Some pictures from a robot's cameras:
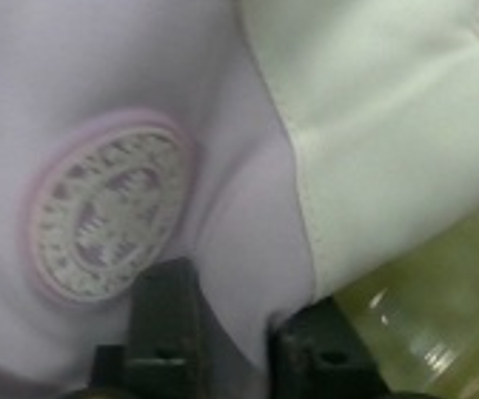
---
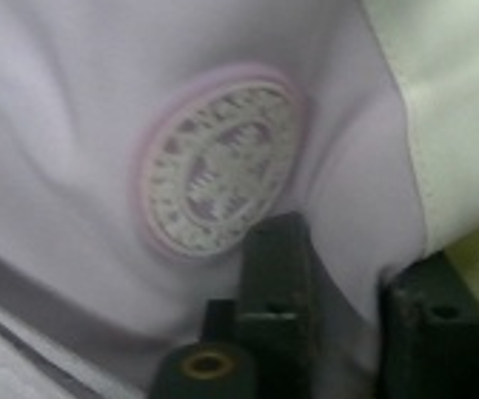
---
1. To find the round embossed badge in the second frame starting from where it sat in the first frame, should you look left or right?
right
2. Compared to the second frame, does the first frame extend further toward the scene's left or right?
right
